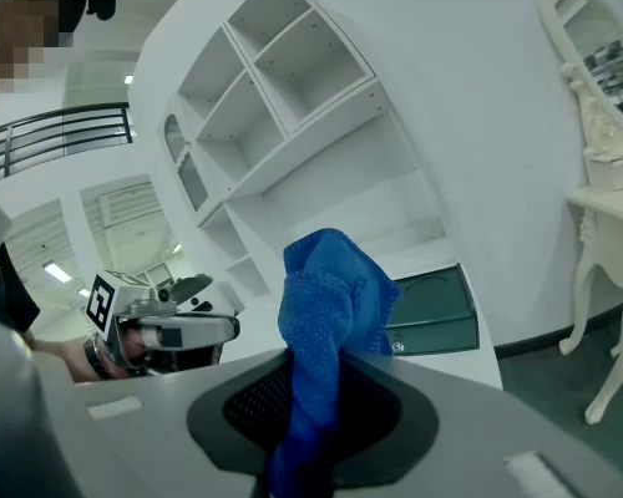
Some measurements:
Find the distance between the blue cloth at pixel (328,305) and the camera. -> 9.5 centimetres.
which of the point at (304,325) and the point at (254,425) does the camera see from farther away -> The point at (304,325).
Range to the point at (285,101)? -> 54.1 centimetres.
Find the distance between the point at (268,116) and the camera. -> 76.1 centimetres.
